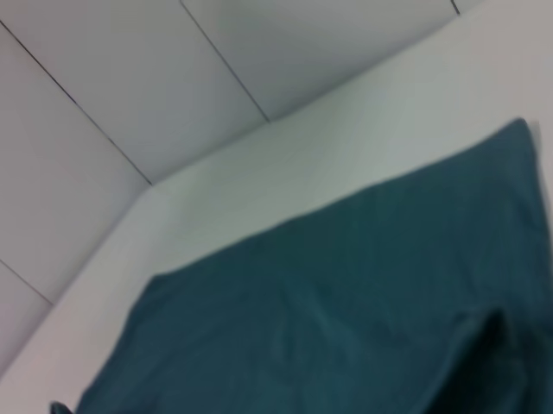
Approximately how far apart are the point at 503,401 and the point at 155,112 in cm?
95.3

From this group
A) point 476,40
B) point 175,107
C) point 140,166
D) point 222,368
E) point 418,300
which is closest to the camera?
point 418,300

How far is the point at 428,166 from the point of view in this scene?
0.542 m

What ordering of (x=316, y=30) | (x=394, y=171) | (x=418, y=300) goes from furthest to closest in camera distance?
1. (x=316, y=30)
2. (x=394, y=171)
3. (x=418, y=300)

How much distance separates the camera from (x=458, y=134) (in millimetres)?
554

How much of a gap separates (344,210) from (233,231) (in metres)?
0.204

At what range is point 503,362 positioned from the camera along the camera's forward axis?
31.2cm

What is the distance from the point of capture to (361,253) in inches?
19.54

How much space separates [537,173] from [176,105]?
79.4cm

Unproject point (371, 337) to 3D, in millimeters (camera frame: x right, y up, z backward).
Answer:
(69, -99, -402)

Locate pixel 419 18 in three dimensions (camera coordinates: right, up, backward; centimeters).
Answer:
(21.5, 29.7, -82.4)

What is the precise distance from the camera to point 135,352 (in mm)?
633

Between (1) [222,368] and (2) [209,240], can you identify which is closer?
(1) [222,368]

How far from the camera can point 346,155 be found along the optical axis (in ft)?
2.256

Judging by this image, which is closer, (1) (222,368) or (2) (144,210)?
(1) (222,368)

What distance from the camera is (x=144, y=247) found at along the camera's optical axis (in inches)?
36.29

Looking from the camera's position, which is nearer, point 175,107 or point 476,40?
point 476,40

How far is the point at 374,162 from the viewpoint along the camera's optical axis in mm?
623

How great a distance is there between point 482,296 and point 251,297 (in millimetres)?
261

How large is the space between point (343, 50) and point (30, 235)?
67.8 centimetres

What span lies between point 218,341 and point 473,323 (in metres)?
0.276

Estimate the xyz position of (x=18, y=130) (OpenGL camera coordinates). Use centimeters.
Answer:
(-51.6, 15.3, -103.9)

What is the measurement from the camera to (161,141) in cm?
115.8
